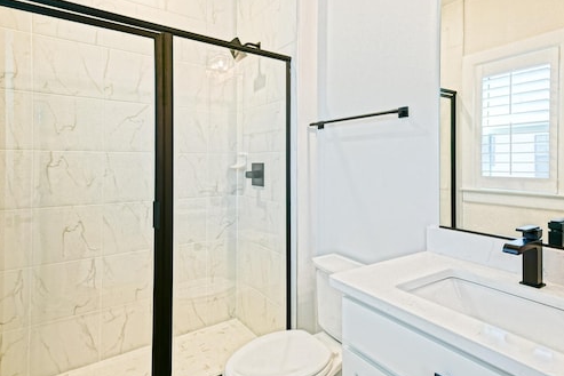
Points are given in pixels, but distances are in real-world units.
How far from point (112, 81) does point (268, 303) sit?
1564 millimetres

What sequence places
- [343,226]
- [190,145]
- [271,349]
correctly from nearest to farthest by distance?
[271,349]
[343,226]
[190,145]

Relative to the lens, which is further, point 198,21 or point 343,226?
point 198,21

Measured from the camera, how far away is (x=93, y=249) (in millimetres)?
1950

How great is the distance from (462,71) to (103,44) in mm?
1793

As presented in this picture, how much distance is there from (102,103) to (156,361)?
1.37 meters

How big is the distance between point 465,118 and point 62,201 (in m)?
1.93

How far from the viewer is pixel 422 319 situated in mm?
705

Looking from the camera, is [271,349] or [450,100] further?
[271,349]

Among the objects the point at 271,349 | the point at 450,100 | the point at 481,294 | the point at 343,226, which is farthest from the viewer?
the point at 343,226

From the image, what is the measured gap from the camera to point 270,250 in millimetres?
2076

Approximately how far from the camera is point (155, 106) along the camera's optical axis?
5.38 feet

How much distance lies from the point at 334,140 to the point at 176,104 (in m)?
0.92

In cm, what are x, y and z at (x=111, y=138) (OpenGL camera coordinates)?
(-94, 28, -193)

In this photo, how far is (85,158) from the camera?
188 cm

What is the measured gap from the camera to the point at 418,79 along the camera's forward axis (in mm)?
1276

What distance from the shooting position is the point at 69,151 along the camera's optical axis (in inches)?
72.6

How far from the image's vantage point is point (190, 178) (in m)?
2.00

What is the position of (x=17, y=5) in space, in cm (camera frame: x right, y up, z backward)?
(-99, 69, -132)

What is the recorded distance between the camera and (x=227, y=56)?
204cm

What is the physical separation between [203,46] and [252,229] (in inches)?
44.4

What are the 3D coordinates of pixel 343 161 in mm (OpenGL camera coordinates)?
(319, 135, -1689)

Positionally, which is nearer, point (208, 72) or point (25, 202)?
point (25, 202)
